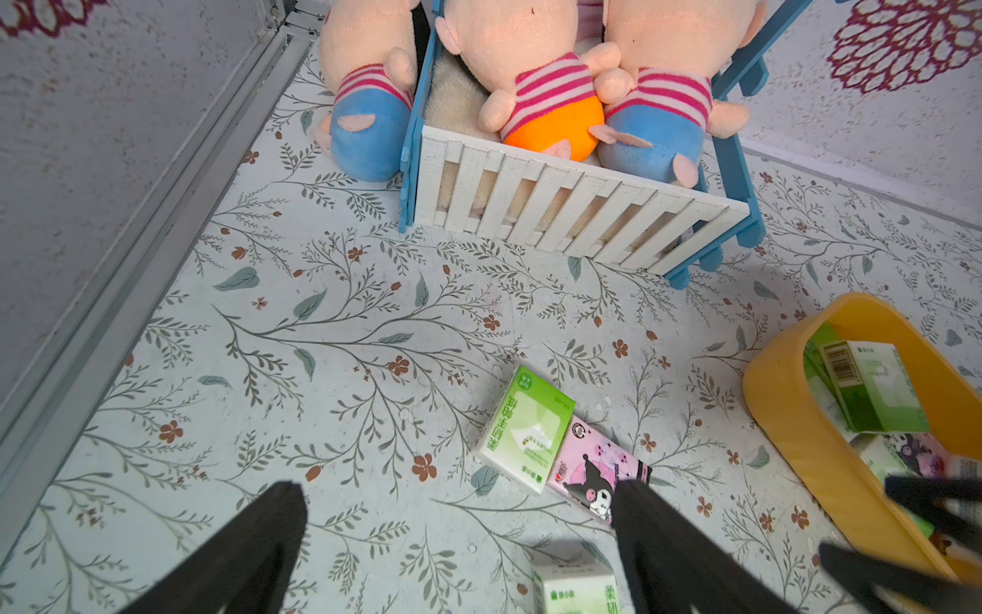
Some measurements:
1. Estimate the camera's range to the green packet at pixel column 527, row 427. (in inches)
Around 10 inches.
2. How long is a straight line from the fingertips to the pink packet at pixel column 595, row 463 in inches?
Around 8 inches.
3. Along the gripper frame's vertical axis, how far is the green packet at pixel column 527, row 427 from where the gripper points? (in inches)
Down: 4 inches.
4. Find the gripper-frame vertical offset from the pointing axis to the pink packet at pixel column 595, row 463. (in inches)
Down: 5 inches.
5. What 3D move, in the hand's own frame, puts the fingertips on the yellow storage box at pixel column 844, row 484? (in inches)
Right: 11 inches; down: 6 inches; forward: 5 inches.
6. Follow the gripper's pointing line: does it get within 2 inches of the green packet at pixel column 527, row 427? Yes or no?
No.
